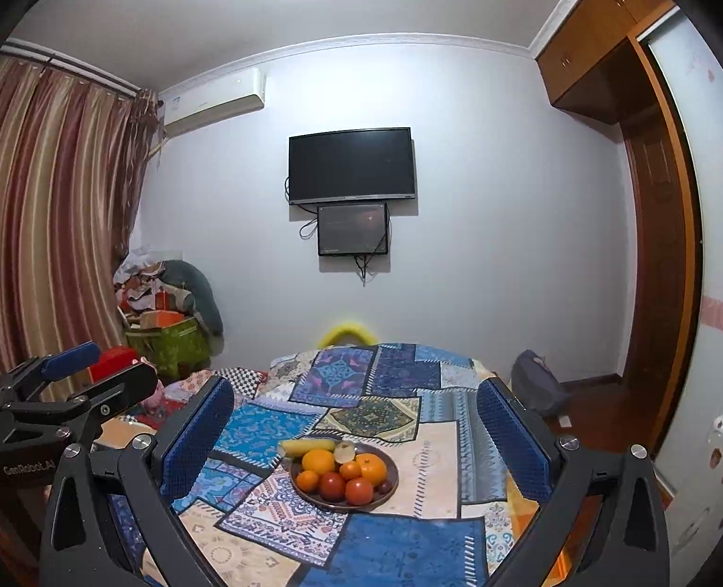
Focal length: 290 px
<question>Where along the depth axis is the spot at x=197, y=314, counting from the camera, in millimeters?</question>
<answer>1675mm</answer>
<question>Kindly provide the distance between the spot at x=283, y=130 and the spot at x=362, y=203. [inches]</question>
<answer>30in</answer>
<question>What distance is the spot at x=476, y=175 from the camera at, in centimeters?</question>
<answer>153cm</answer>
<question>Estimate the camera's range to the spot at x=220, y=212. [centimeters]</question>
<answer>173cm</answer>
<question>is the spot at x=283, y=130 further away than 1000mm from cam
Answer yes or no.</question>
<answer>yes</answer>
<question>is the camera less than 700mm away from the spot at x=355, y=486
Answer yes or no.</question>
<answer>yes</answer>
